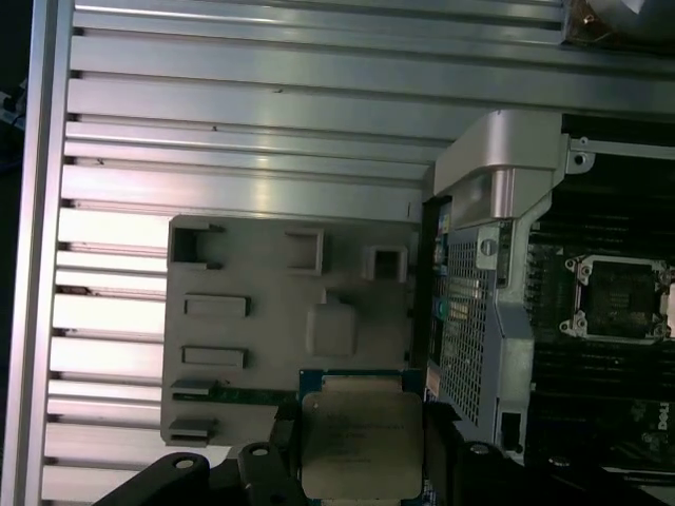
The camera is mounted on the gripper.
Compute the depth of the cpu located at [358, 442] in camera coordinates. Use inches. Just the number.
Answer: 5.7
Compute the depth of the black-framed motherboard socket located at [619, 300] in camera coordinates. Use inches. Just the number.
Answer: 14.4
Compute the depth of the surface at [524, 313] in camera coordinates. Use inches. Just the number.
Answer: 8.9
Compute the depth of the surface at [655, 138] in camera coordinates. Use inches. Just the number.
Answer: 8.5
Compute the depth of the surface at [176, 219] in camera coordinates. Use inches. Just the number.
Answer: 13.8
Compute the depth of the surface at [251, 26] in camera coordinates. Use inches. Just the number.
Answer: 15.1
